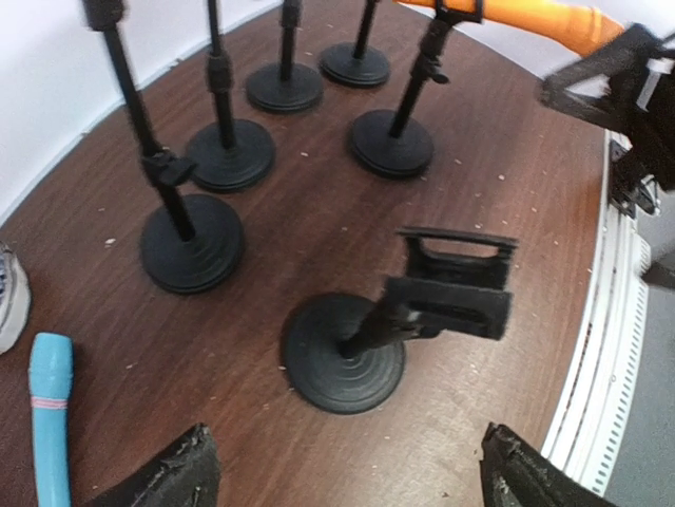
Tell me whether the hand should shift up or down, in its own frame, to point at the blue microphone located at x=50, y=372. Down
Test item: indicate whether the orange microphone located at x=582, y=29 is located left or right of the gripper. Right
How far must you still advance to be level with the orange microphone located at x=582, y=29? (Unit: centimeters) Around 20.3 centimeters
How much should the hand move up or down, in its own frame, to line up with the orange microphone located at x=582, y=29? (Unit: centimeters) 17.9 centimeters up
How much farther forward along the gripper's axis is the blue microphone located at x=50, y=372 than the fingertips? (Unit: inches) Around 4.4 inches
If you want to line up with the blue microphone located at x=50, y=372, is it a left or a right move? Left
